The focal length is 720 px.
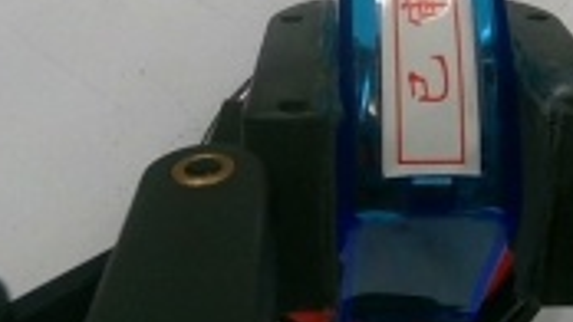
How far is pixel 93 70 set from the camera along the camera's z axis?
16.1 centimetres

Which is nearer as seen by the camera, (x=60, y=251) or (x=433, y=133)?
(x=433, y=133)

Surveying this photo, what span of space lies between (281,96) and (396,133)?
15 mm

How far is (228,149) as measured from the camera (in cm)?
8.2

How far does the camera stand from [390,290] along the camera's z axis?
10.1cm

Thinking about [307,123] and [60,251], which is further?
[60,251]

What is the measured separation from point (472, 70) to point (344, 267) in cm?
3.1

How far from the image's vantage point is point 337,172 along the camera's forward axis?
88mm

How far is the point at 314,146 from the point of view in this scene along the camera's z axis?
80 millimetres

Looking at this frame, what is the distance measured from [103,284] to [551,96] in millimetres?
52

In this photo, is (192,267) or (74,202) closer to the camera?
(192,267)

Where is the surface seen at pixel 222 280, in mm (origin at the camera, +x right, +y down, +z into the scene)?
(-5, 10, 63)

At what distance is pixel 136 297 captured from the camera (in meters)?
0.06

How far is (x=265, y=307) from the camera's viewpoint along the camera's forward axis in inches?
2.55

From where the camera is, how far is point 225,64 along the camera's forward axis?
0.16 metres

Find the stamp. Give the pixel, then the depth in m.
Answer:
(423, 67), 0.086 m

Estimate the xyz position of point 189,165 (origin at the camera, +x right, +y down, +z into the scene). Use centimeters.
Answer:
(-1.0, 0.0, 8.0)
